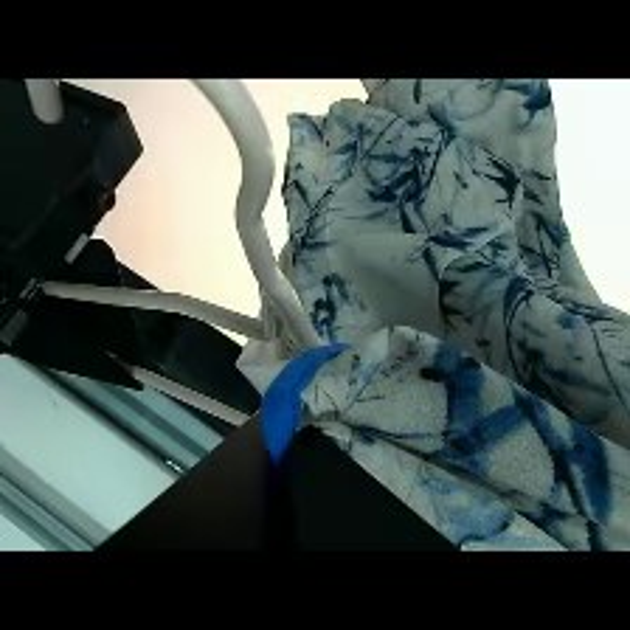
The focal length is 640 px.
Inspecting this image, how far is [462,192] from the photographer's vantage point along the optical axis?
407 millimetres

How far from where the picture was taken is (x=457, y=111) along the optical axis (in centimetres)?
41.6

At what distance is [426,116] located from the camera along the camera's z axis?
42.5cm

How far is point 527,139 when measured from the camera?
1.367 ft

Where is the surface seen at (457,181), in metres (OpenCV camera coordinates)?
(0.115, -0.106, 0.408)

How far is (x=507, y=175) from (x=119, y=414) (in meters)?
0.32

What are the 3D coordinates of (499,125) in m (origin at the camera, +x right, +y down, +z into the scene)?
(0.144, -0.143, 0.415)

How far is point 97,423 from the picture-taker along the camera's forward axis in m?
0.50

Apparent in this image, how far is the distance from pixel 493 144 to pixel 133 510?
36.5cm

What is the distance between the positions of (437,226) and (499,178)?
0.05 m

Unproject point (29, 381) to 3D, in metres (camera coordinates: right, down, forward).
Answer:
(-0.194, 0.026, 0.514)

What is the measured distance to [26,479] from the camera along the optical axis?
1.675ft

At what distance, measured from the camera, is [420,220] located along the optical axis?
41.4 centimetres

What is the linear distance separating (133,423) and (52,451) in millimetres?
73

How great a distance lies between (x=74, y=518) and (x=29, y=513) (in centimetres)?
3.9

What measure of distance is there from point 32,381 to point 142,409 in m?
0.10

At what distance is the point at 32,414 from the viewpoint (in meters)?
0.51

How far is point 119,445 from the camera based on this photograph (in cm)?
49.7
